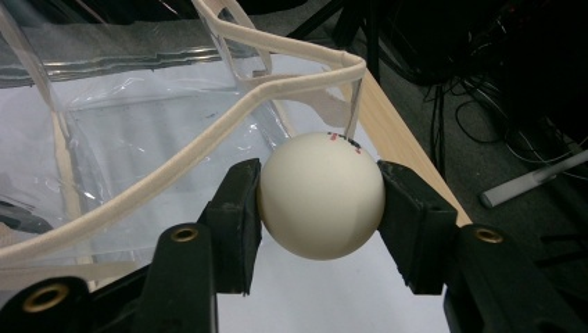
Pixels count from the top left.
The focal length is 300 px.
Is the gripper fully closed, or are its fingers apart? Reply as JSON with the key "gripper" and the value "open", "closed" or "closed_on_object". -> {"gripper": "closed_on_object"}
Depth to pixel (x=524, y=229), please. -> 48.2 inches
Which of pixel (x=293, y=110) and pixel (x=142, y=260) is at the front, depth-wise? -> pixel (x=142, y=260)
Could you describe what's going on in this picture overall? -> A black two-fingered gripper is holding a pale ball above a white table with a wooden edge. A clear plastic container with cream fabric trim sits on the table. Beyond the table there is a dark floor with some cables and a grey metal leg or bar.
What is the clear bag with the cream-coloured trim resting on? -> A white-topped table
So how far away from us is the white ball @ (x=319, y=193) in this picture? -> 3.1 inches
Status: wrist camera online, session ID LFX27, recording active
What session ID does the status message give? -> LFX27
